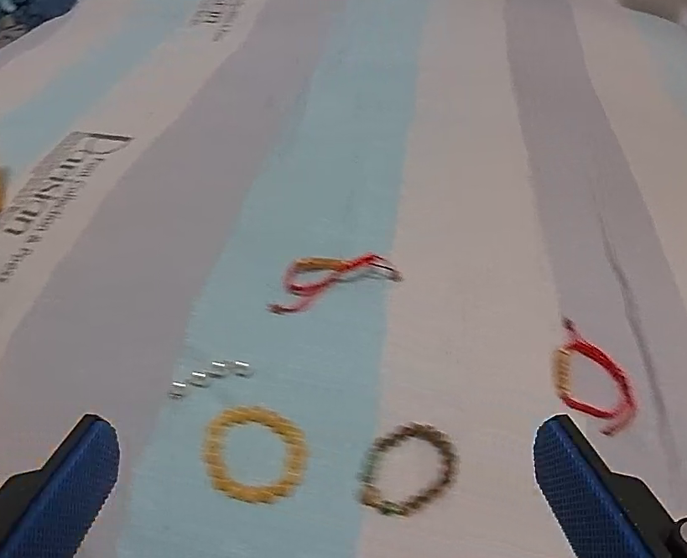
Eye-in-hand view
depth to the bed @ (486, 153): 0.566 m
point (291, 185) distance from lens: 0.511 m
depth order point (309, 319) vs point (135, 403) - farther: point (309, 319)
point (335, 440) distance from viewpoint: 0.319 m
point (519, 391) distance from lens: 0.347 m
